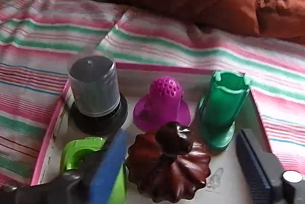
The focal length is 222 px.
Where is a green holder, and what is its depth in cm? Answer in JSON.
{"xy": [221, 106], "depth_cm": 19.4}
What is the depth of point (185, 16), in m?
0.361
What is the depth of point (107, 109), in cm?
18.7
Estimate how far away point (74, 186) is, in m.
0.066
